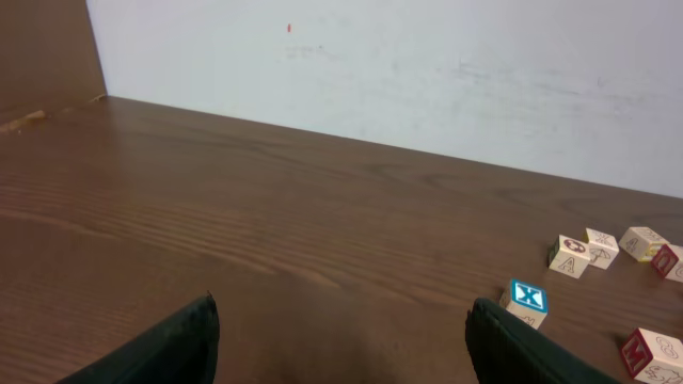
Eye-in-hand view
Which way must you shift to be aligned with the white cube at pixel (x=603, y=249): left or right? right
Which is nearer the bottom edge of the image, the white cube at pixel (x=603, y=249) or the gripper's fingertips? the gripper's fingertips
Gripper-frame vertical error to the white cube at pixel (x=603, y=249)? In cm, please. 14.9 cm down
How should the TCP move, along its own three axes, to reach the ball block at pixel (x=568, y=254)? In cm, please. 23.7 cm right, 14.6 cm down, 22.7 cm forward
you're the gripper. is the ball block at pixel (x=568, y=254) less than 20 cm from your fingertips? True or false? false
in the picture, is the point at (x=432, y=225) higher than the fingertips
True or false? true
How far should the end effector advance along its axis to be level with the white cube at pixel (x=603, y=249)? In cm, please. 24.1 cm
